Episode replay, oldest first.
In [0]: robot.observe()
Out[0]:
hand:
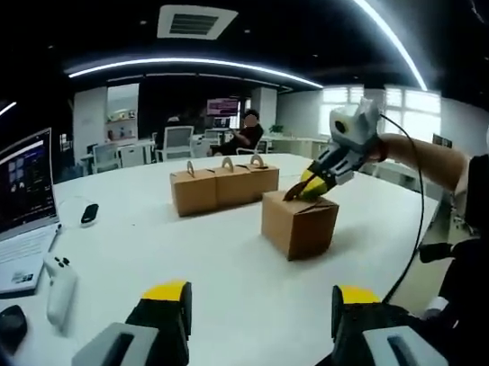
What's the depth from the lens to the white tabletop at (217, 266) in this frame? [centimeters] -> 26
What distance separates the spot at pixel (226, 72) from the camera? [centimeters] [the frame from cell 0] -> 467
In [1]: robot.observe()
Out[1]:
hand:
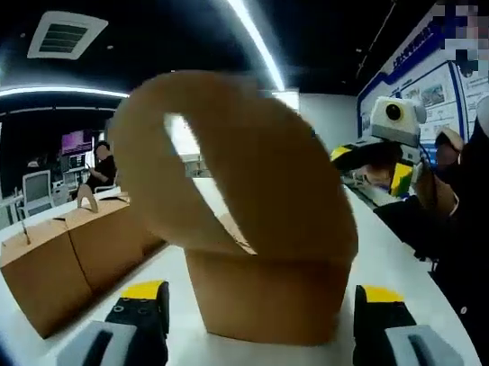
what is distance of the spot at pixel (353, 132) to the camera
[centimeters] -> 385
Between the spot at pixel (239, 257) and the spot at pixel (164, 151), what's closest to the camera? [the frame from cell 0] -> spot at pixel (239, 257)
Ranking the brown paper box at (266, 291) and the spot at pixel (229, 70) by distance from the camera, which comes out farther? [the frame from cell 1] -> spot at pixel (229, 70)
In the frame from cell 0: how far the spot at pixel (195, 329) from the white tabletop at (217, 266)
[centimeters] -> 11
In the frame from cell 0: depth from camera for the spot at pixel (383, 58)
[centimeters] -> 228
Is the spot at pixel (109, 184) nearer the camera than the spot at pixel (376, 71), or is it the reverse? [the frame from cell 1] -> spot at pixel (109, 184)
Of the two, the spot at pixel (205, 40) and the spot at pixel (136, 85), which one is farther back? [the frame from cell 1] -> spot at pixel (136, 85)
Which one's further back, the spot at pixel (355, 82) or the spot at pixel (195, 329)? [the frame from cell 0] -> spot at pixel (355, 82)
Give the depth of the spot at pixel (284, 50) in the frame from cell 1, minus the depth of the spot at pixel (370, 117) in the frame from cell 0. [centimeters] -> 228
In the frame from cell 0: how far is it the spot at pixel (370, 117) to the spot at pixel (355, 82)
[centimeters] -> 526
